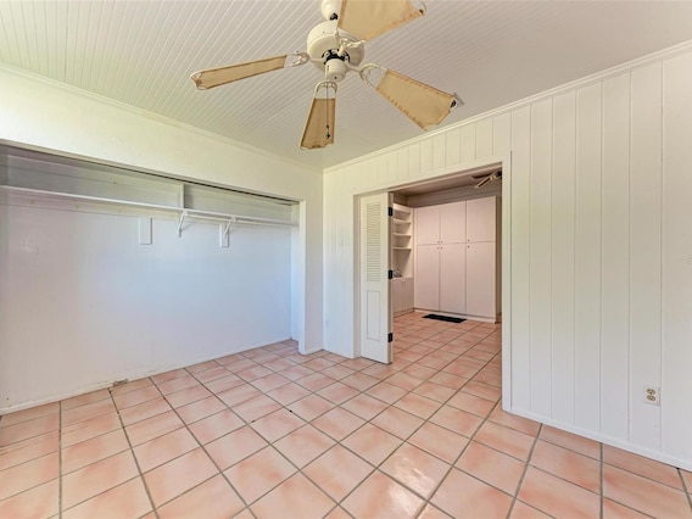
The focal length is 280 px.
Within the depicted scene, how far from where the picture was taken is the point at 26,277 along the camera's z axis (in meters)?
2.28

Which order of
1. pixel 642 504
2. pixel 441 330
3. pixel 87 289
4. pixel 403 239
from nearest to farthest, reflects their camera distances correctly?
pixel 642 504 < pixel 87 289 < pixel 441 330 < pixel 403 239

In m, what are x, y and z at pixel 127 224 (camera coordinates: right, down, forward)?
(-2.20, -0.35, 2.78)

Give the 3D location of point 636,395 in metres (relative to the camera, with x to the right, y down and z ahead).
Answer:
(1.83, 0.86, 1.81)

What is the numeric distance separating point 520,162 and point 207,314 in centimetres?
355

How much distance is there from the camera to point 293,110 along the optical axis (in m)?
2.32

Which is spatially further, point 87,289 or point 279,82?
point 87,289

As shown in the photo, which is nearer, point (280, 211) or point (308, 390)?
point (308, 390)

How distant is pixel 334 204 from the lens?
375 cm

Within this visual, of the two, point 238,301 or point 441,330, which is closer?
point 238,301

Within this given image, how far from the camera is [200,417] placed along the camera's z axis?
2.18m

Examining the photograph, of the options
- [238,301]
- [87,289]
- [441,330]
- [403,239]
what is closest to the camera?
[87,289]

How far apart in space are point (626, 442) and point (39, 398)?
441 cm

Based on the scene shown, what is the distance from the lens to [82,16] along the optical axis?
1.42m

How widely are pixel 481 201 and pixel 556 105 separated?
3387 millimetres

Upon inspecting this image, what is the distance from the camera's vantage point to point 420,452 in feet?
5.93

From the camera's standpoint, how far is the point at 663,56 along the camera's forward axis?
1.71 meters

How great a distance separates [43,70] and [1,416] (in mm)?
2580

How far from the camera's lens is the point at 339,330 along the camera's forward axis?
12.0 ft

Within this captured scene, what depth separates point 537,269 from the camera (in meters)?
2.16

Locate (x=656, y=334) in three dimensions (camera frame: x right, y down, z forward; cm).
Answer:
(189, 46, 175)

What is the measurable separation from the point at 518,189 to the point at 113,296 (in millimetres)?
3774

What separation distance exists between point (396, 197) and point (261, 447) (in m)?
5.13
